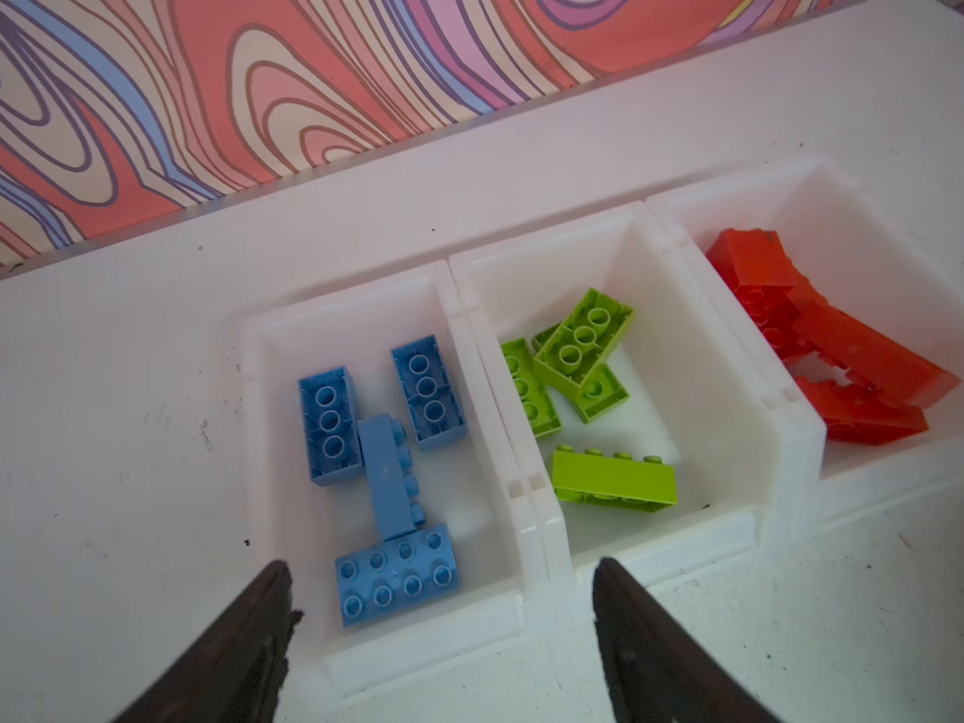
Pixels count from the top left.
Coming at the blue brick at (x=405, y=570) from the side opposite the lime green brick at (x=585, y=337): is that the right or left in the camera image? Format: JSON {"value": "left"}
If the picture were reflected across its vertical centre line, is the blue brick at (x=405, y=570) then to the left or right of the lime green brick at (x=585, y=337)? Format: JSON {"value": "right"}
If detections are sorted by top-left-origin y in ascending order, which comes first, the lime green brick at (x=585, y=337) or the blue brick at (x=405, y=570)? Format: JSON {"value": "the lime green brick"}
